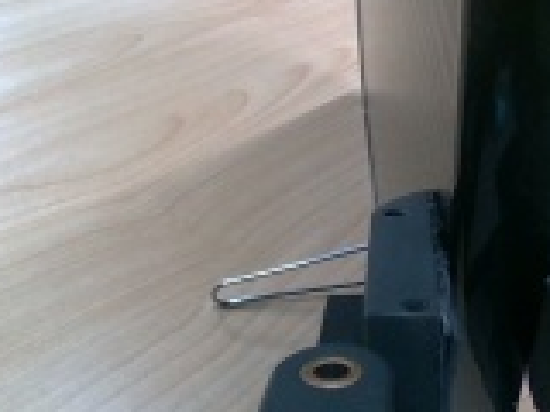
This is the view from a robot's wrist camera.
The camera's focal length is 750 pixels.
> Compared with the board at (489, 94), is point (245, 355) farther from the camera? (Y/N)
Y
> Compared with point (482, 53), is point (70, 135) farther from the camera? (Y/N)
Y
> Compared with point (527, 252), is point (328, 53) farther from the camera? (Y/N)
Y
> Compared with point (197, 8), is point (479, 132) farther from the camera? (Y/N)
N
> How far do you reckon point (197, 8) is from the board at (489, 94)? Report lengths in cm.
39.9
